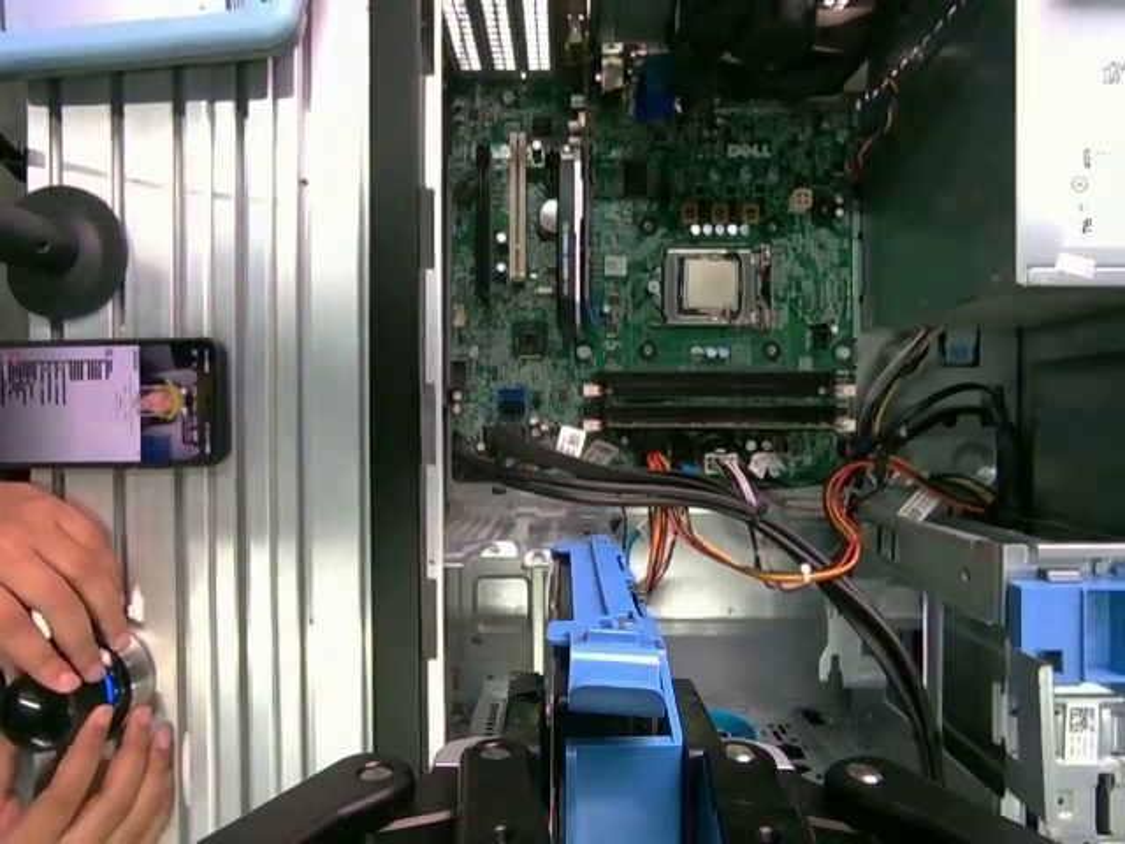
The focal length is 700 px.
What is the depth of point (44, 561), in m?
0.404
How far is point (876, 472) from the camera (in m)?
0.383
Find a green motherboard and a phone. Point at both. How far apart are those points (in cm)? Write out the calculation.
Green motherboard: at (740, 185), depth ≈ 41.8 cm
Phone: at (83, 403), depth ≈ 42.6 cm
Difference across the image ≈ 42.5 cm
Depth difference = 42.6 - 41.8 = 0.8 cm
Distance = √(difference across the image² + depth difference²) = √(42.5² + 0.8²) = 42.5 cm
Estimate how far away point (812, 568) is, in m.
0.340
